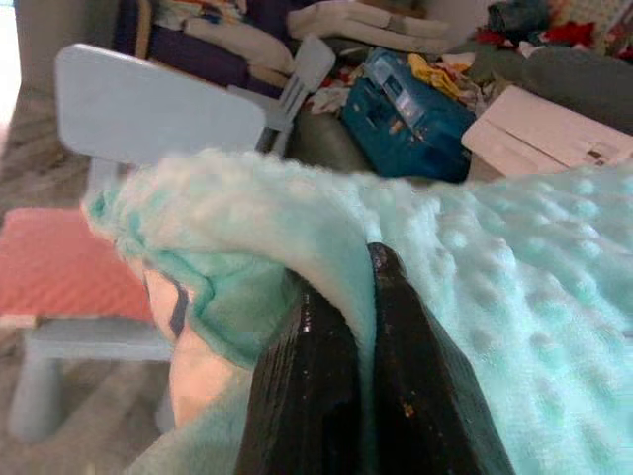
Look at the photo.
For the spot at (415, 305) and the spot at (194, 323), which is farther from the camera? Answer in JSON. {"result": "spot at (194, 323)"}
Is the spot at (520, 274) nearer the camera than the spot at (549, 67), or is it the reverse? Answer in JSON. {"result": "spot at (520, 274)"}
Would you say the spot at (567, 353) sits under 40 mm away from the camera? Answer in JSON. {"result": false}
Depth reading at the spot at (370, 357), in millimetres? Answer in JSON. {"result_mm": 66}
